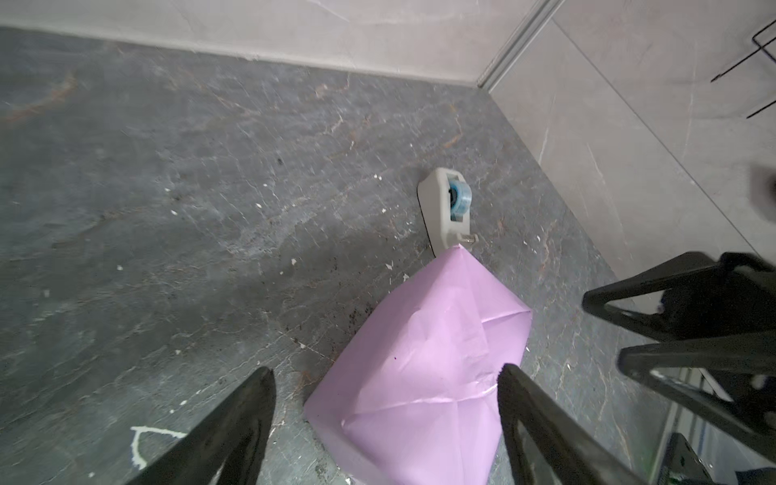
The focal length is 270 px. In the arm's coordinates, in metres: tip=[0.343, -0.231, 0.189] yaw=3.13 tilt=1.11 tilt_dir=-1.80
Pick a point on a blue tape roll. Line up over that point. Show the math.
Blue tape roll: pixel (462, 197)
Spot straight below the gripper: (340, 399)
Offset right in the image ≈ 0.161 m
Offset up in the image ≈ 0.224 m
Image right, in the arm's axes = (cos(yaw), sin(yaw)) = (cos(3.13), sin(3.13)) = (-1.000, 0.012)
Image up, in the arm's axes = (-sin(yaw), cos(yaw)) = (-0.012, -1.000)
Move = offset right * image right + offset up * image up = 0.161 * (-1.000, 0.012) + 0.224 * (-0.012, -1.000) = (-0.164, -0.222) m
Goal = tip + move = (0.343, -0.231) + (-0.164, -0.222) = (0.179, -0.453) m
Length of the move = sqrt((-0.164)^2 + (-0.222)^2) = 0.276 m
Lined up before the move (within 0.02 m)? 0.276 >= 0.02, so no
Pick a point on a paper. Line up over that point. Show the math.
Paper: pixel (402, 406)
Spot straight below the gripper: (340, 399)
Offset right in the image ≈ 0.028 m
Offset up in the image ≈ -0.003 m
Image right, in the arm's axes = (cos(yaw), sin(yaw)) = (cos(3.13), sin(3.13)) = (-1.000, 0.012)
Image up, in the arm's axes = (-sin(yaw), cos(yaw)) = (-0.012, -1.000)
Move = offset right * image right + offset up * image up = 0.028 * (-1.000, 0.012) + (-0.003) * (-0.012, -1.000) = (-0.028, 0.003) m
Goal = tip + move = (0.343, -0.231) + (-0.028, 0.003) = (0.315, -0.228) m
Length of the move = sqrt((-0.028)^2 + 0.003^2) = 0.028 m
Lined up before the move (within 0.02 m)? 0.028 >= 0.02, so no
